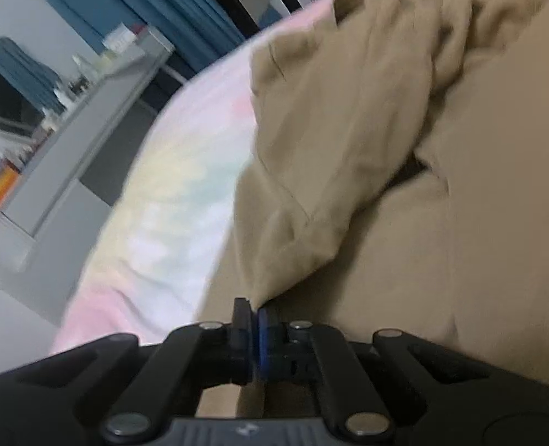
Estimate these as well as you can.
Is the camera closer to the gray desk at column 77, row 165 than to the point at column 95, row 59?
yes
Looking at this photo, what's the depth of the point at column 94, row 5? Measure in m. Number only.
1.67
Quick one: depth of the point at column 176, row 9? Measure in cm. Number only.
165
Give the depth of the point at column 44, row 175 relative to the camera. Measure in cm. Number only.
109
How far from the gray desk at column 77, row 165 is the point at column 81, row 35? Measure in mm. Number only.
1065
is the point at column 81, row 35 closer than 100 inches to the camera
yes
